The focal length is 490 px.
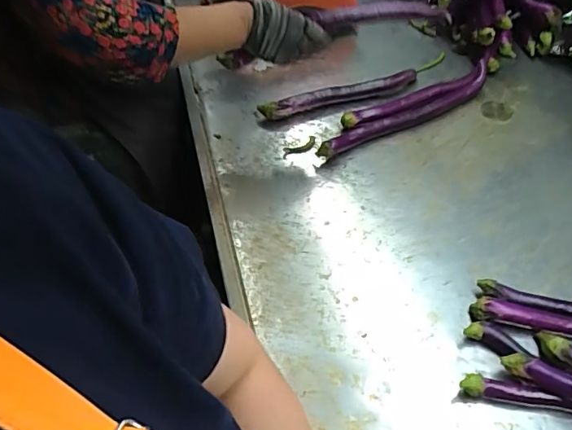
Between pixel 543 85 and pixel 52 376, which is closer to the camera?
pixel 52 376

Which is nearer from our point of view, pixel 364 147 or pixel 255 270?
pixel 255 270

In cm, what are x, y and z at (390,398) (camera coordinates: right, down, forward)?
(12.4, 21.7, 56.1)

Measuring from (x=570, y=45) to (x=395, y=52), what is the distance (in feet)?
1.291

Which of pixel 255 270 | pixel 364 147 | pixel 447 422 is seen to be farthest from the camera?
pixel 364 147

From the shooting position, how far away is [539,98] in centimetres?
98.9

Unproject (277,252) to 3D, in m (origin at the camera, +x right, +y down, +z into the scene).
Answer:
(-0.010, 0.056, 0.728)

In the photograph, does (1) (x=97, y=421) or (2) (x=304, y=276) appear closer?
(1) (x=97, y=421)

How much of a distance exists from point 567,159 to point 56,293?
0.881m

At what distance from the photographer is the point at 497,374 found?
57.8 cm

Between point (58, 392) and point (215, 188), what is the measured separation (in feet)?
2.121

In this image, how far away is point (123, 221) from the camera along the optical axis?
0.243 m

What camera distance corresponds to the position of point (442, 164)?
0.839 m

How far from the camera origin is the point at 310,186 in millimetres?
838

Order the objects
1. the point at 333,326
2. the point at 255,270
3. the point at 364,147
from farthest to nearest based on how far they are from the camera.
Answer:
the point at 364,147 → the point at 255,270 → the point at 333,326

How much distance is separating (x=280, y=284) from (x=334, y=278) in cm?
7.6

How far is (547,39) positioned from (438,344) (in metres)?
0.791

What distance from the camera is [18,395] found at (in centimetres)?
17.7

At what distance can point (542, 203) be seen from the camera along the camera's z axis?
2.498 ft

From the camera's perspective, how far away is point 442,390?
1.879 feet

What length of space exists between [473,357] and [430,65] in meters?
0.690

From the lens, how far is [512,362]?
0.554m

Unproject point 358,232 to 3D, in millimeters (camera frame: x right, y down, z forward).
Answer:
(114, 28, 751)
